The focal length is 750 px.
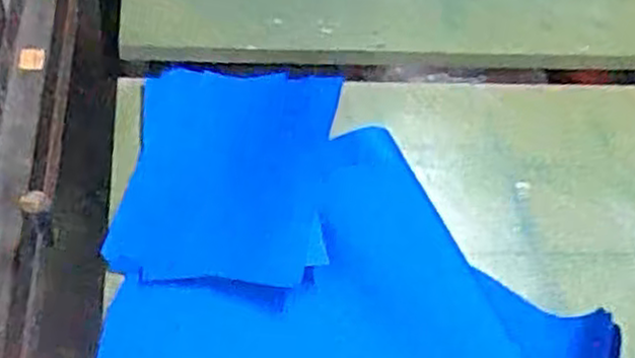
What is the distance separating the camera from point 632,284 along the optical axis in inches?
27.76

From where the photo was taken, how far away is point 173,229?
30.67 inches

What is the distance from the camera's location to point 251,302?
0.613 metres

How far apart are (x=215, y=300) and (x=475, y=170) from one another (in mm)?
302

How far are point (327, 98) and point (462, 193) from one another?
157mm

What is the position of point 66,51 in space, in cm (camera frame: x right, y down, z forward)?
(-27.0, -13.8, 79.9)

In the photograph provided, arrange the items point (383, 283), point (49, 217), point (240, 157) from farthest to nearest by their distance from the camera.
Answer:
point (240, 157), point (383, 283), point (49, 217)

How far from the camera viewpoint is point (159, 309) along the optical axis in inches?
24.27

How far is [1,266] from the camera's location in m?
0.580

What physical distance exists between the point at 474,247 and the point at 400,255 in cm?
9.7

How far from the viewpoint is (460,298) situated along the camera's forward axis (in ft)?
2.008

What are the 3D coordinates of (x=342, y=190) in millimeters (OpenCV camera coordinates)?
(21, 12, 729)

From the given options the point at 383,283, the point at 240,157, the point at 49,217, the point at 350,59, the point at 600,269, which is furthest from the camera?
the point at 350,59

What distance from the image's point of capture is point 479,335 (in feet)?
1.944

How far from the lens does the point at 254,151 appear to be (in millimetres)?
781

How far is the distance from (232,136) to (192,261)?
0.135 meters

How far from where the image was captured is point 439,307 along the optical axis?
61.5 centimetres

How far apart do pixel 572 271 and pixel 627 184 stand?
5.31 inches

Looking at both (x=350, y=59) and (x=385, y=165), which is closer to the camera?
(x=385, y=165)

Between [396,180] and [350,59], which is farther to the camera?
[350,59]

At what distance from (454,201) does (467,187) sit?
22mm

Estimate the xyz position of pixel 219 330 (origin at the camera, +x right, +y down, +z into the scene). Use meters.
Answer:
(-0.082, 0.126, 0.617)

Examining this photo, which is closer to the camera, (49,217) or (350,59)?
(49,217)
